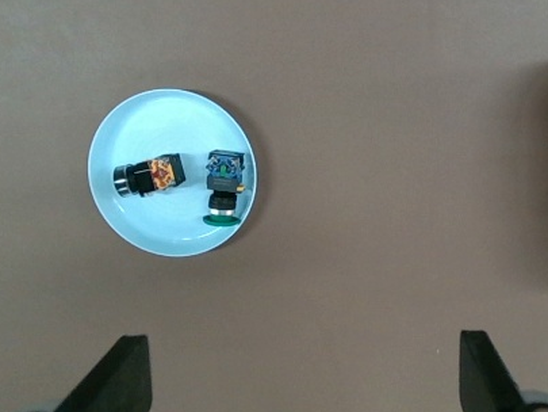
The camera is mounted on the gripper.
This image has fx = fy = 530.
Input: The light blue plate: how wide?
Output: Just about 0.186 m.
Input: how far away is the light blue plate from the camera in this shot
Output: The camera is 0.574 m from the light blue plate.
